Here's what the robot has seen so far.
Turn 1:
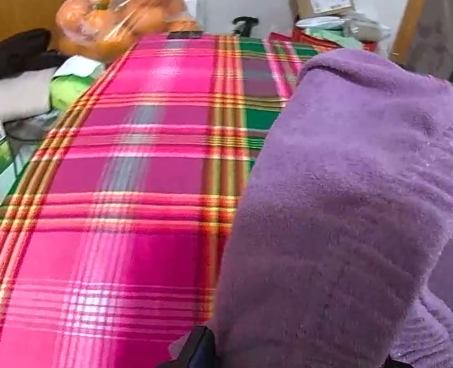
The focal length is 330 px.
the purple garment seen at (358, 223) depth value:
3.5 inches
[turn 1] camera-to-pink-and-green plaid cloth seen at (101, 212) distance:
7.9 inches
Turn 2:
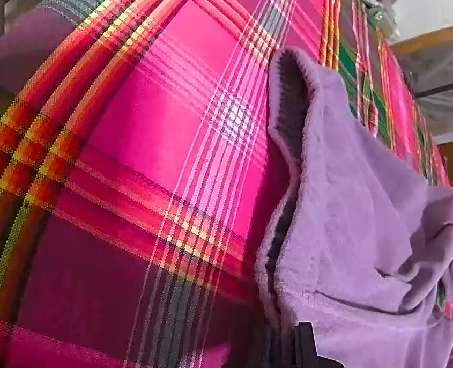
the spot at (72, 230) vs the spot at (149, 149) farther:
The spot at (149, 149)
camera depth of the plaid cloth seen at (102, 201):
4.2 inches
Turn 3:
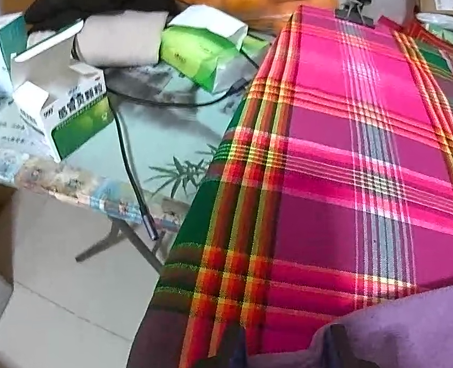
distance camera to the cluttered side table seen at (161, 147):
14.1 inches
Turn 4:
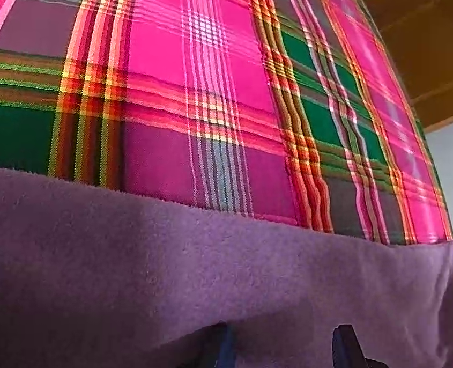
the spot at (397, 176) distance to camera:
11.5 inches
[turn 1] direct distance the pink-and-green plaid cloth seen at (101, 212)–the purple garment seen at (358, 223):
6.4 inches
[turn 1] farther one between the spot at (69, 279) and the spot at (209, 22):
The spot at (209, 22)
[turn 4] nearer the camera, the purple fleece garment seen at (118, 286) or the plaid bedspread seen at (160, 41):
The purple fleece garment
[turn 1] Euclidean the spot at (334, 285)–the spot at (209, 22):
54.1 inches
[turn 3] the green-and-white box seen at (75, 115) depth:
13.1 inches
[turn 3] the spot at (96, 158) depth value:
13.7 inches
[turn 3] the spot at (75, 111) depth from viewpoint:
12.9 inches
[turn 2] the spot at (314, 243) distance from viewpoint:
5.8 inches
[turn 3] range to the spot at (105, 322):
29.6 inches
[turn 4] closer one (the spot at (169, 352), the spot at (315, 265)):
The spot at (169, 352)
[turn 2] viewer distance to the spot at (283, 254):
5.5 inches
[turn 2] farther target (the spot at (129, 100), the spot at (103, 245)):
The spot at (129, 100)
